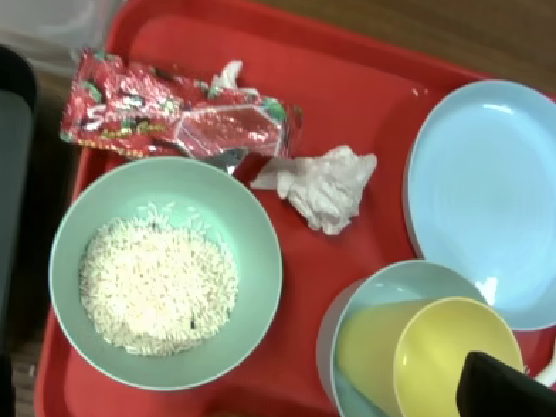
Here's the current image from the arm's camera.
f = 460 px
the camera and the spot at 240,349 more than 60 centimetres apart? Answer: no
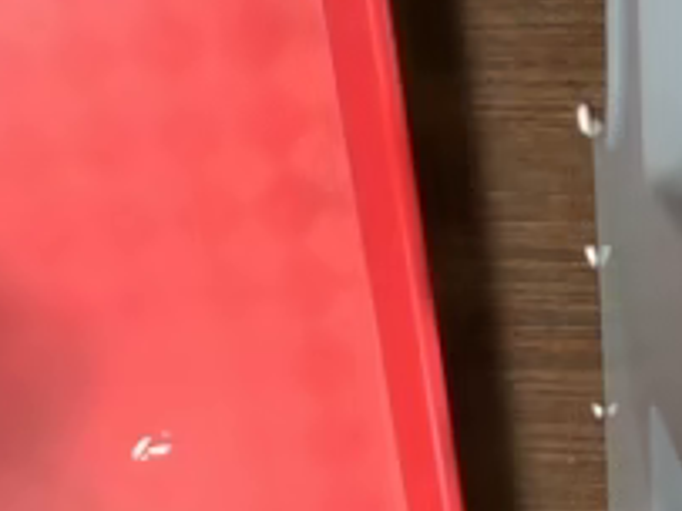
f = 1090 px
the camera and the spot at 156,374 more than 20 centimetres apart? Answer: yes
